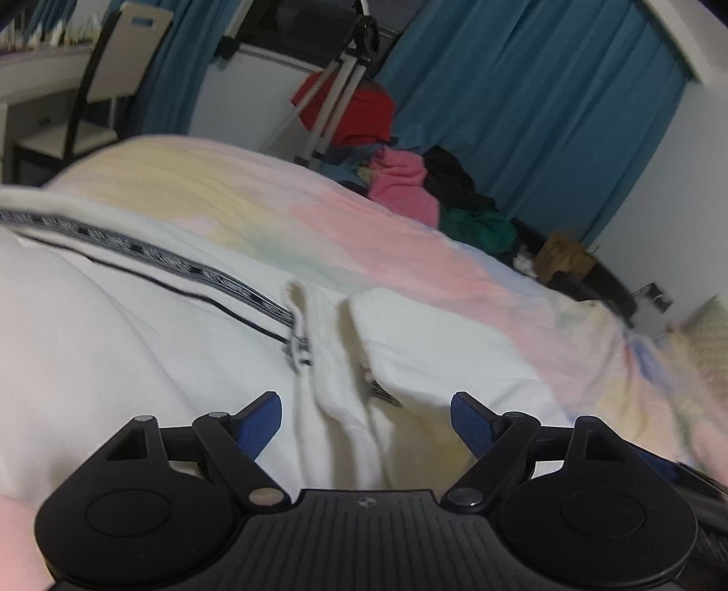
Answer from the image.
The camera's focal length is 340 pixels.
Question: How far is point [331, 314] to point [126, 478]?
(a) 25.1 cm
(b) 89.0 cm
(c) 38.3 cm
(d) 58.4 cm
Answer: a

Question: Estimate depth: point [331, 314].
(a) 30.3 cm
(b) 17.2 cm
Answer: a

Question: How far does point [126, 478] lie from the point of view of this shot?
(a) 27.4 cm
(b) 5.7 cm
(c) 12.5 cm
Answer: b

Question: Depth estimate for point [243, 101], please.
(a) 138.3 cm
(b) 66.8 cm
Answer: a

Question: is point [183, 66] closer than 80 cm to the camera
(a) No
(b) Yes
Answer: a

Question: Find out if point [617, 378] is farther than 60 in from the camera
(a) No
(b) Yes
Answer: a

